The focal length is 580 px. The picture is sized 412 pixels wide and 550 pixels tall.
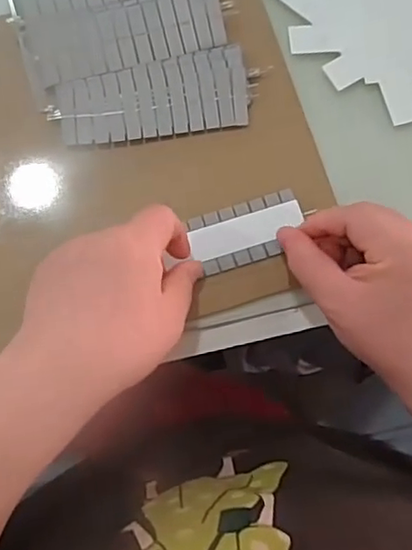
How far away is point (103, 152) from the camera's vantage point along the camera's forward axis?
1.237 ft

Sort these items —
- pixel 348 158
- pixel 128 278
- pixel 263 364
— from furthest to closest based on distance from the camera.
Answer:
pixel 263 364, pixel 348 158, pixel 128 278

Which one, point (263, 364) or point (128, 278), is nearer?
point (128, 278)

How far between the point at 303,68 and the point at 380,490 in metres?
0.272

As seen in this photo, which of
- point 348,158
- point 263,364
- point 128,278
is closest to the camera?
point 128,278

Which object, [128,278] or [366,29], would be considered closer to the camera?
[128,278]

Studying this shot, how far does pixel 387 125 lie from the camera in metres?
0.412

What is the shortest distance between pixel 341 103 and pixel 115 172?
6.44 inches

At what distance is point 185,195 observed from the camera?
0.390 meters

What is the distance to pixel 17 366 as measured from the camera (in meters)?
0.278

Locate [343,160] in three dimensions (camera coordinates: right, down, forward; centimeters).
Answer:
(9.1, -7.9, 40.6)

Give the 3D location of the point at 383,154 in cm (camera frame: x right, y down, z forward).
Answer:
(11.9, -8.4, 41.2)

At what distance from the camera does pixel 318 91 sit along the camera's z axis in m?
0.409

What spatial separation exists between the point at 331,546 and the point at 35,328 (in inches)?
6.95

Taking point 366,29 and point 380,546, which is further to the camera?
point 366,29

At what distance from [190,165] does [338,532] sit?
226mm

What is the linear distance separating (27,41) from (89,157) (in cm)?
9.0

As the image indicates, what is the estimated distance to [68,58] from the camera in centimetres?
37.0

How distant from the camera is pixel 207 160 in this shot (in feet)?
1.291

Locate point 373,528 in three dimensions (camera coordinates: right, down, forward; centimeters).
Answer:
(8.0, 12.2, 31.3)

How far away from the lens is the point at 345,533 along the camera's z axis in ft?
1.019

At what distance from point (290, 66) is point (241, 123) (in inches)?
2.24

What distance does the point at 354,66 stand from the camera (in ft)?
1.349
